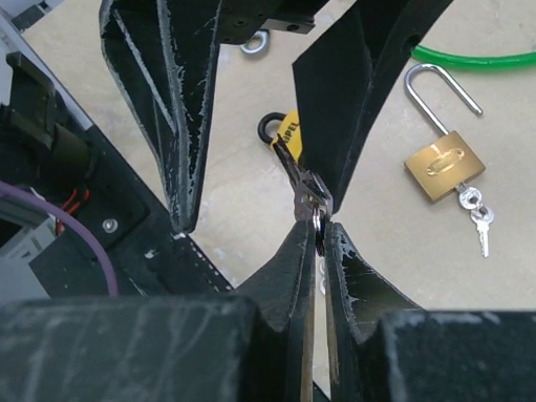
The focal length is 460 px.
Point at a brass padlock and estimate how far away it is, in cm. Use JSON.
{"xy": [444, 166], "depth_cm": 40.0}
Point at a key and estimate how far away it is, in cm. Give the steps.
Position in the image: (480, 215)
Opposite edges: (482, 206), (482, 255)
Size in pixels = 255 - 206 = 49 px
Real size ≈ 4.2 cm
Depth = focal length · real size / size in pixels = 460 · 4.2 / 49 = 39.4 cm
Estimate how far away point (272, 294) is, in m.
0.084
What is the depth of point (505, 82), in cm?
44.1
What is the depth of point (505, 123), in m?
0.425
